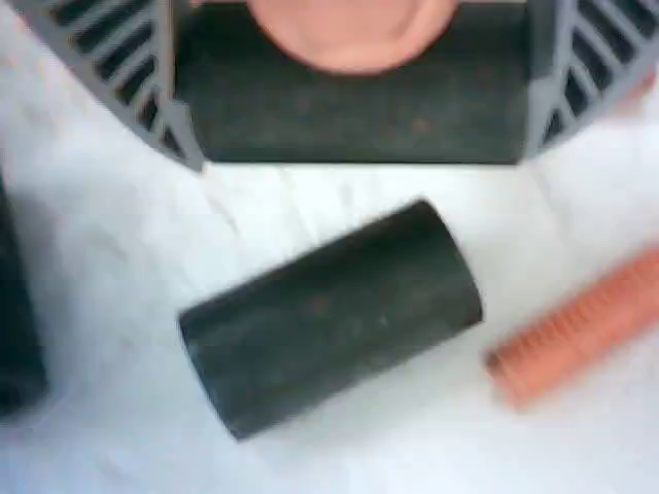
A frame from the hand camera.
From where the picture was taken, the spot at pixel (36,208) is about 134 mm away.
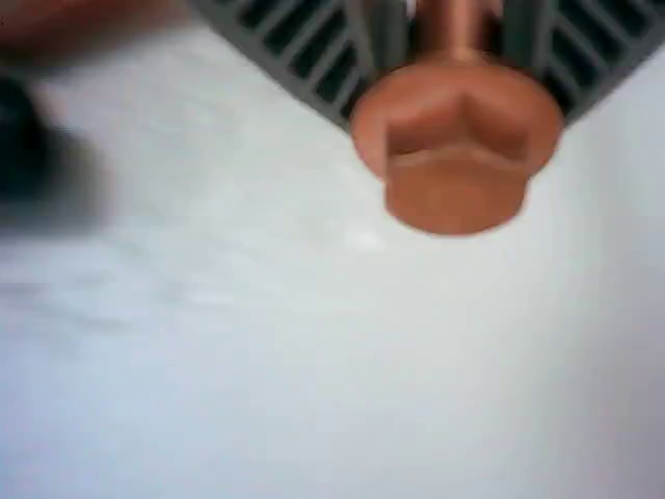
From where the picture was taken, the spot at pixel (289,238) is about 161 mm away.
